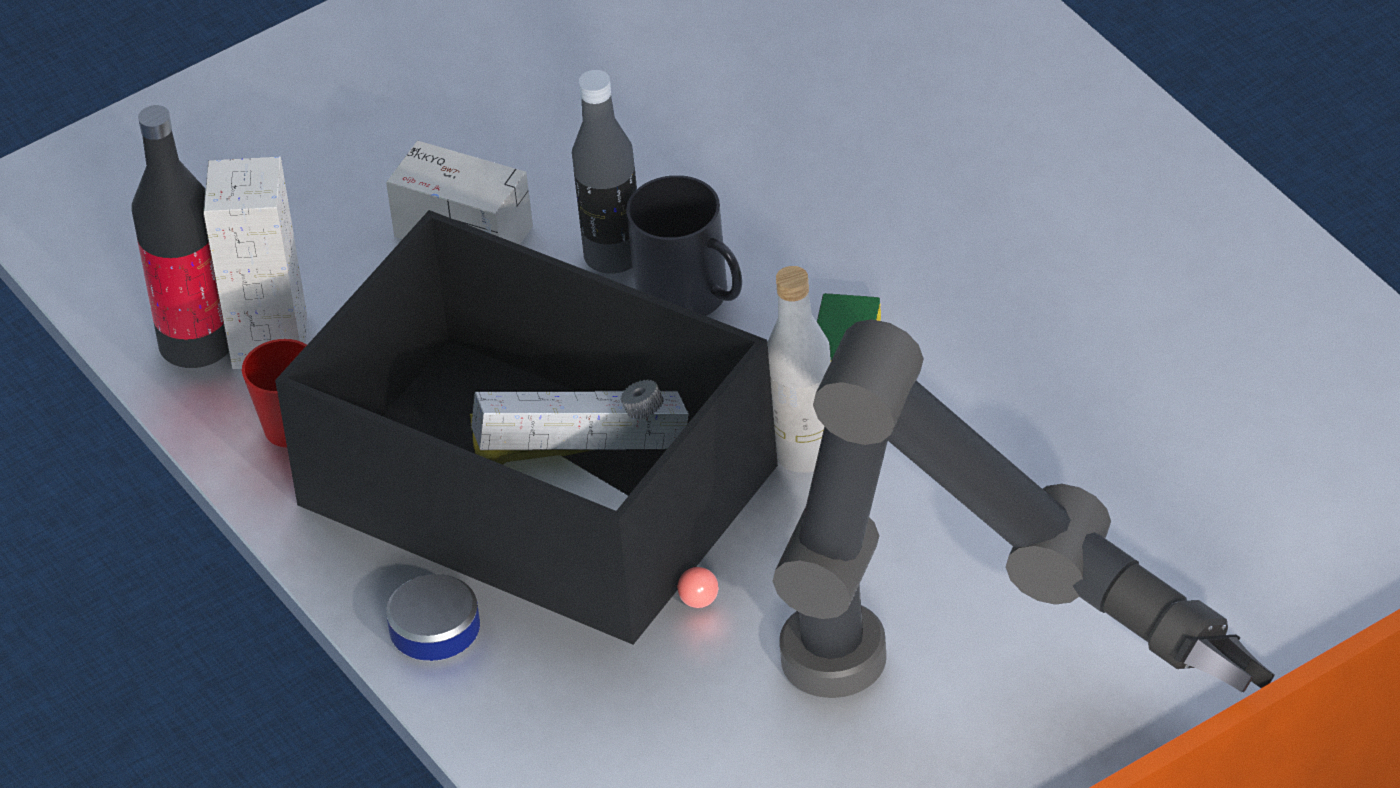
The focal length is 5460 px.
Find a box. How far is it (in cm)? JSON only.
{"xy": [572, 421], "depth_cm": 511.4}
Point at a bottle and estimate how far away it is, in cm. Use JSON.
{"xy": [603, 178], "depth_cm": 531.5}
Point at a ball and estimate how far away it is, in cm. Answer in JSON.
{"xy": [697, 587], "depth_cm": 505.8}
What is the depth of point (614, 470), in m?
5.21
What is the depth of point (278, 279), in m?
5.26
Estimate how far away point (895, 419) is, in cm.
470.7
